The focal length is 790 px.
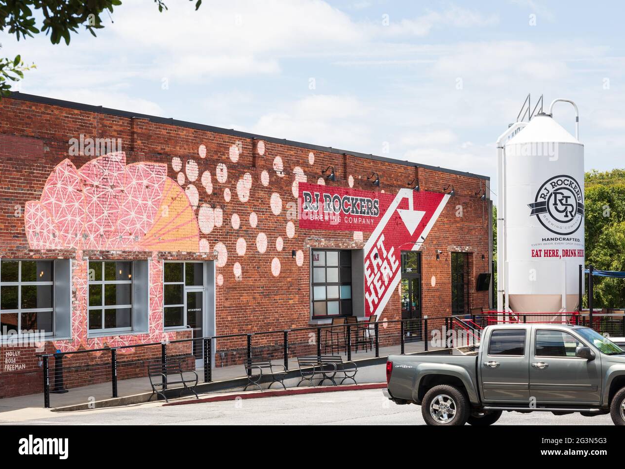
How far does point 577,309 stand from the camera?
24904mm

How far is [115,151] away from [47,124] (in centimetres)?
186

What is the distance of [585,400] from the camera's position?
11.0 metres

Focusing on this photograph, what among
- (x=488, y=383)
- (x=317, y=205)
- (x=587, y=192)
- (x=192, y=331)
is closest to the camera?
(x=488, y=383)

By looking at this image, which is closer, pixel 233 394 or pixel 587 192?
pixel 233 394

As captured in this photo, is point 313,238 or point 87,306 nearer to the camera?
point 87,306

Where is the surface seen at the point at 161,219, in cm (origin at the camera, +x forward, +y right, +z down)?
(1950, -373, -37)

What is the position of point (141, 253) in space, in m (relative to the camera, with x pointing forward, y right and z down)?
(19.02, -4.11, 0.47)

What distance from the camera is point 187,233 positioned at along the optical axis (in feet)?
66.0

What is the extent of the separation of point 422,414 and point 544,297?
13829 millimetres

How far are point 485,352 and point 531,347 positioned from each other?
2.19 feet

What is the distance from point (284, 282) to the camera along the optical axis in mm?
23094

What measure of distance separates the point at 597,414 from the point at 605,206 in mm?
34716

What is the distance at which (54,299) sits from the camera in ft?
57.7

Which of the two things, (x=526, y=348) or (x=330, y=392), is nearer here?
(x=526, y=348)

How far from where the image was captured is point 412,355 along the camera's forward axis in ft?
39.3

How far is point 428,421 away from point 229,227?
1103 centimetres

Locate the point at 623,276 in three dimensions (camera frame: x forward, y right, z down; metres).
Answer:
(28.67, 11.28, 1.52)

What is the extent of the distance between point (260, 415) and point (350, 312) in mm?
12555

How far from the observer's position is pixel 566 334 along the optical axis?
11.4m

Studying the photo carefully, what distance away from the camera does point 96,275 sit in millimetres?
18408

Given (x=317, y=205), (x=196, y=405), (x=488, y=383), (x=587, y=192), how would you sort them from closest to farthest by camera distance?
(x=488, y=383) < (x=196, y=405) < (x=317, y=205) < (x=587, y=192)

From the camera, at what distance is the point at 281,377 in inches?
755
